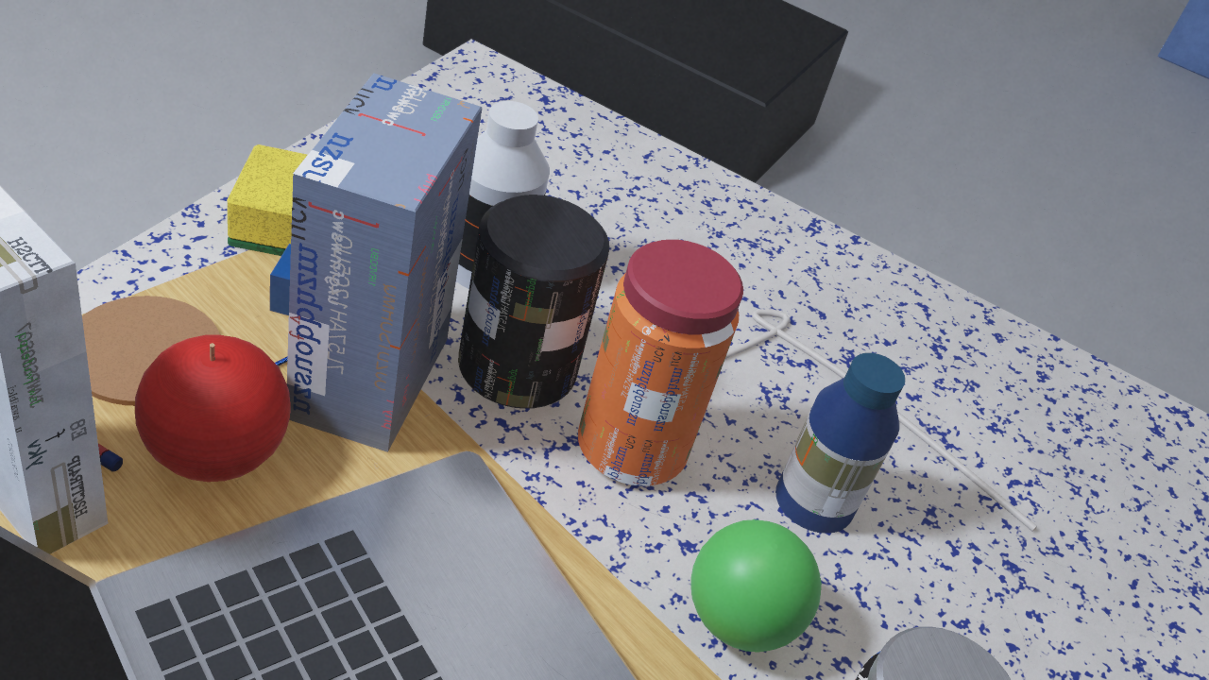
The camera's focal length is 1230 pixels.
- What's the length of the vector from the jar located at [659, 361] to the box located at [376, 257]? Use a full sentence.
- A string stretched from the jar located at [659, 361] to the box located at [376, 257] would measure 153 mm.
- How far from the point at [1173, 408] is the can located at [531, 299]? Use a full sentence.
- The can located at [531, 299] and the point at [1173, 408] are 481 mm apart.
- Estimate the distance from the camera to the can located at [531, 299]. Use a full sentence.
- The z-distance from the camera to the can located at [531, 299] is 672 mm.
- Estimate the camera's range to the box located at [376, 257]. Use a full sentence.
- The box located at [376, 257] sits 599 mm from the camera.
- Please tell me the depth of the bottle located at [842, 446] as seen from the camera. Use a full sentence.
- The camera is separated from the bottle located at [842, 446] by 664 mm.
